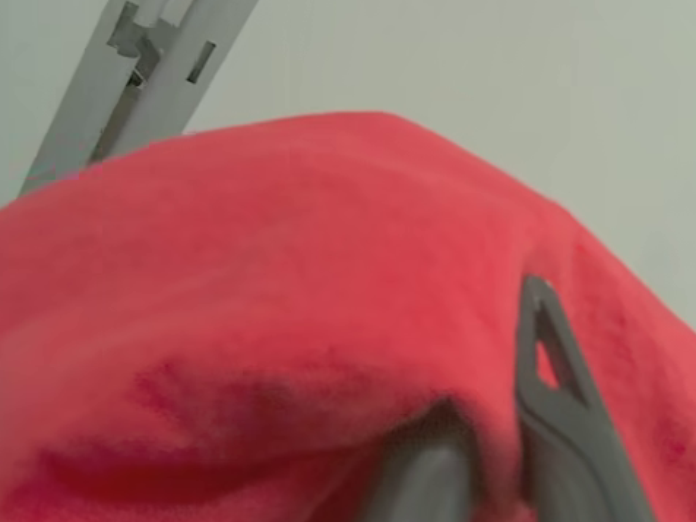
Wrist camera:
distance between the surface at (461, 62) and the surface at (130, 27) (cm): 25.1
the surface at (461, 62) camera range (cm): 58.6
the surface at (661, 3) range from camera (cm): 58.6
foreground pick, the surface at (130, 27) vs the surface at (649, 256): surface at (130, 27)
